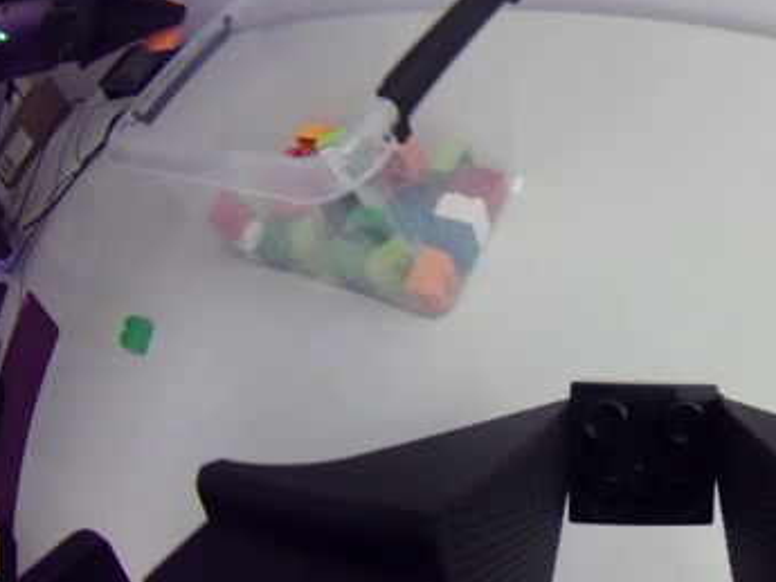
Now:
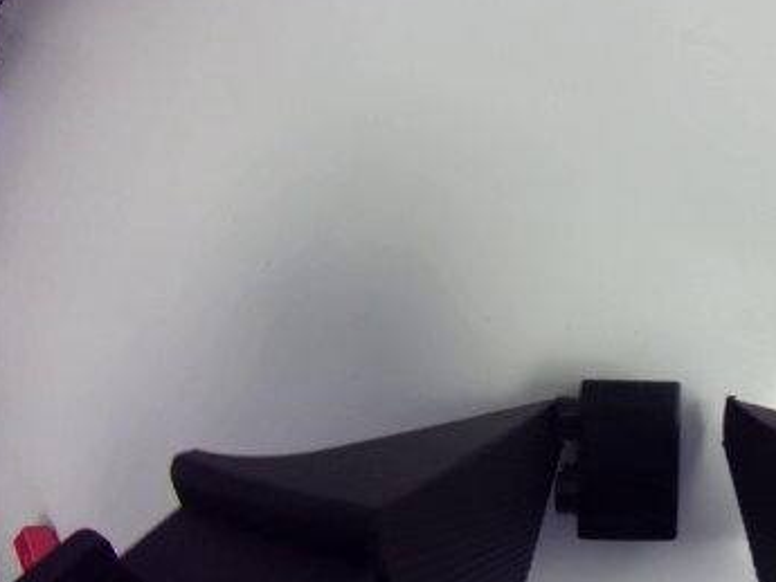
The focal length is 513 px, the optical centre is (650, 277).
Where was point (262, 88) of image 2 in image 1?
hidden
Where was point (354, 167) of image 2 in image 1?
[622, 564]
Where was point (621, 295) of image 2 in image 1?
out of view
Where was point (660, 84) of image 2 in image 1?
hidden
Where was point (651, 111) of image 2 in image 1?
hidden
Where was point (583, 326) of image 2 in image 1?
out of view
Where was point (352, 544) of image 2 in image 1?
on the gripper
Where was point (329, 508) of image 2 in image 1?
on the gripper
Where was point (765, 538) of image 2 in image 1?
on the gripper
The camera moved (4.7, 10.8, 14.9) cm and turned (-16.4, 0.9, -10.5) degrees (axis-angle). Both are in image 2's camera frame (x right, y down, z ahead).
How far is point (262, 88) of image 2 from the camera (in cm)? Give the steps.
Same point in image 1: hidden, so can't triangulate
Depth ≈ 13.5 cm
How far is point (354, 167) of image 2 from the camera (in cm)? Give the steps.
Same point in image 1: (622, 564)
Lens distortion: too large to triangulate
Depth ≈ 13.2 cm
